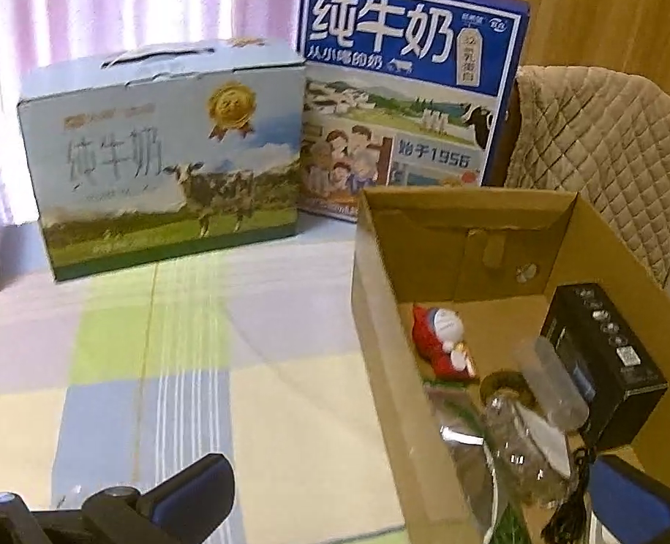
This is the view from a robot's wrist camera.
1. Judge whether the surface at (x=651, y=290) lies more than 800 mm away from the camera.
nope
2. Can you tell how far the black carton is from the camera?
From the lens, the black carton is about 369 mm away.
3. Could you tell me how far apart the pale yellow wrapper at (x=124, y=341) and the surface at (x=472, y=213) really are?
I'd need a view that shows the pale yellow wrapper, and this one doesn't.
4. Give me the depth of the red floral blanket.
The camera can't see the red floral blanket from here.
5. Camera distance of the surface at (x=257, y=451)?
The estimated depth of the surface at (x=257, y=451) from the camera is 393 mm.
